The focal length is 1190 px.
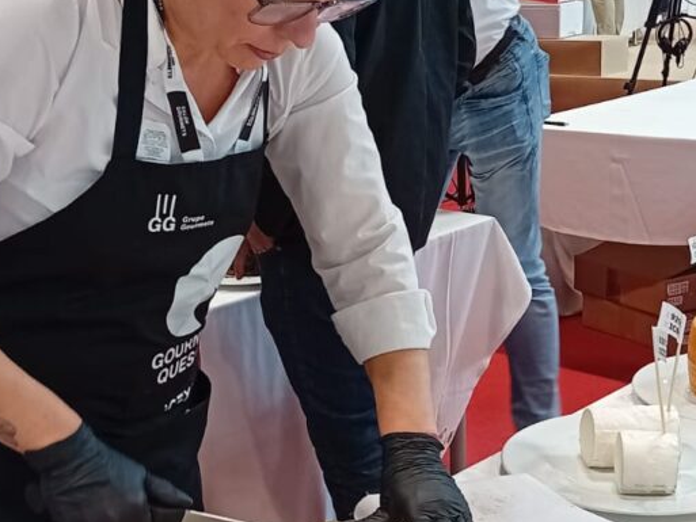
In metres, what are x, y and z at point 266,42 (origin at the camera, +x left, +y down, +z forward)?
(0.07, -0.19, 1.07)

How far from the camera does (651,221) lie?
11.1ft

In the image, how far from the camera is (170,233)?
1153 millimetres

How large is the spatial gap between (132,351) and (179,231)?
141mm

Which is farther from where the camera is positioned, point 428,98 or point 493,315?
point 493,315

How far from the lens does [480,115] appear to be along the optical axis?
2.65 metres

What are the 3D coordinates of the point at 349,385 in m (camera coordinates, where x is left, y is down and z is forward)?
(0.00, 0.21, 1.97)

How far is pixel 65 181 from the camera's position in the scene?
1083 mm

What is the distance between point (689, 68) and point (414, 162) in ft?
16.0

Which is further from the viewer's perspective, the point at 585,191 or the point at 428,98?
the point at 585,191

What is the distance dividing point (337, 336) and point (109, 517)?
860 mm

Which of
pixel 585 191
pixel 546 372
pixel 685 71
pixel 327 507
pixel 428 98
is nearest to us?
pixel 428 98

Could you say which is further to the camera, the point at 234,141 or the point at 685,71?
the point at 685,71

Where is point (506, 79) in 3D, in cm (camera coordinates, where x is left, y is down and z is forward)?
(-35, -40, 262)

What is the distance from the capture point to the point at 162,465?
1.31m

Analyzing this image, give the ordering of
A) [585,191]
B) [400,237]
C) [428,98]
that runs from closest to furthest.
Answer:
[400,237], [428,98], [585,191]

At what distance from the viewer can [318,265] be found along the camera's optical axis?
1370 millimetres

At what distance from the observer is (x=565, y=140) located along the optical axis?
11.4 ft

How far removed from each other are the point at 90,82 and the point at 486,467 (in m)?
0.68

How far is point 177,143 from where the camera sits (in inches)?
44.8

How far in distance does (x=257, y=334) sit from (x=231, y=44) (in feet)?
3.50

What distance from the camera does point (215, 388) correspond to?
2031mm

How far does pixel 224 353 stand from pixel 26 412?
97 centimetres
